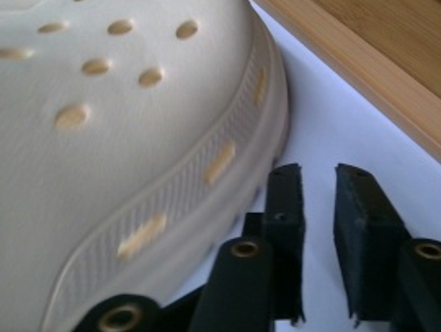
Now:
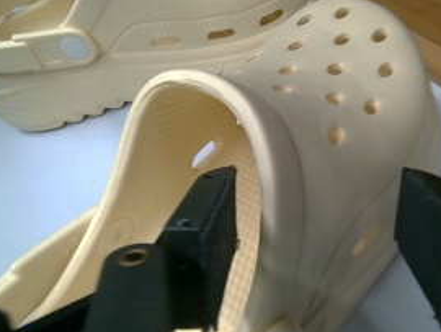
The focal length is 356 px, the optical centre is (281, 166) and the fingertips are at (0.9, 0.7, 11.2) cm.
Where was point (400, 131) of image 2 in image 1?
[186, 106]
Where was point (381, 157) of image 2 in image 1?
[147, 141]
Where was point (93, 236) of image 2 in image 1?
out of view
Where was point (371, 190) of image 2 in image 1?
[125, 185]
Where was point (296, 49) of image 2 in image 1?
[82, 0]
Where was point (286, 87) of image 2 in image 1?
[27, 51]
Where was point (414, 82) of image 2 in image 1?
[220, 46]
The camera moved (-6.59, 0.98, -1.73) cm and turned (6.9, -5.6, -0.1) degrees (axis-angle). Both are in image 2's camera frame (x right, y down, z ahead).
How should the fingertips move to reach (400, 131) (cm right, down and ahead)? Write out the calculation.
Match in image 1: (186, 106)
Lens distortion: small
Corrected for the turn = (186, 106) rotated by (-6.9, 5.6, 0.1) degrees = (223, 150)
Parallax in x = 223 - 400 = -177 px
Pixels from centre = 223 - 281 = -58 px
Depth = (focal length * move right - pixels from centre * move ahead) / parallax = (356 * (-6.59) - (-58) * (-1.73)) / (-177) = (-2346.04 - 100.34) / (-177) = -2446.38 / (-177) = 13.8 cm
Right of the camera = (x - centre x) * depth / focal length = (400 - 281) * 13.8 / 356 = 4.6 cm
Down from the camera = (y - centre y) * depth / focal length = (131 - 166) * 13.8 / 356 = -1.4 cm
From the fingertips = (right, down, depth) - fingertips = (4.6, -1.4, 13.8) - (0.9, 0.7, 11.2) = (3.7, -2.1, 2.6) cm
Would closing now pinch that exact spot? no
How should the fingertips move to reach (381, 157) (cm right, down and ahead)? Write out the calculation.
Match in image 1: (147, 141)
Lens distortion: small
Corrected for the turn = (147, 141) rotated by (-6.9, 5.6, 0.1) degrees = (186, 184)
Parallax in x = 186 - 381 = -195 px
Pixels from centre = 186 - 281 = -95 px
Depth = (focal length * move right - pixels from centre * move ahead) / parallax = (356 * (-6.59) - (-95) * (-1.73)) / (-195) = (-2346.04 - 164.35) / (-195) = -2510.39 / (-195) = 12.9 cm
Right of the camera = (x - centre x) * depth / focal length = (381 - 281) * 12.9 / 356 = 3.6 cm
Down from the camera = (y - centre y) * depth / focal length = (157 - 166) * 12.9 / 356 = -0.3 cm
From the fingertips = (right, down, depth) - fingertips = (3.6, -0.3, 12.9) - (0.9, 0.7, 11.2) = (2.7, -1.0, 1.7) cm
Would closing now pinch that exact spot? no
